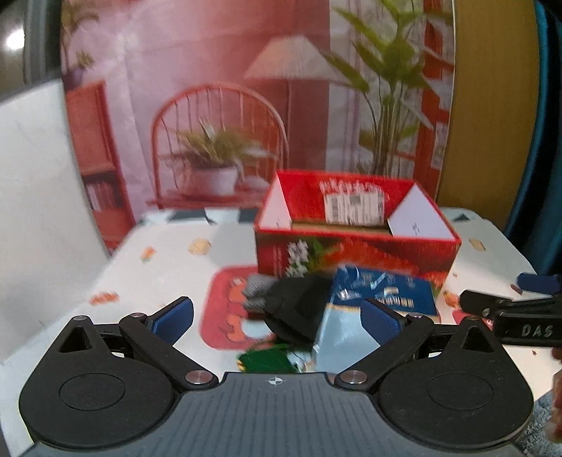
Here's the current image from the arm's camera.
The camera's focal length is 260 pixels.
<question>How do the spot at pixel column 301, row 192 and the spot at pixel column 441, row 287 compare, which is closer to the camera?</question>
<answer>the spot at pixel column 441, row 287</answer>
<question>depth check: the spot at pixel column 431, row 147 vs the spot at pixel column 341, row 259, which is farther</question>
<answer>the spot at pixel column 431, row 147</answer>
<question>Measure the spot at pixel column 301, row 192 to the spot at pixel column 441, row 287, straight line.</question>
<answer>around 13.4 inches</answer>
<question>depth of the spot at pixel column 74, row 164</question>
<answer>around 32.6 inches</answer>
<question>i need the depth for the spot at pixel column 243, row 438</question>
<answer>around 1.6 inches</answer>
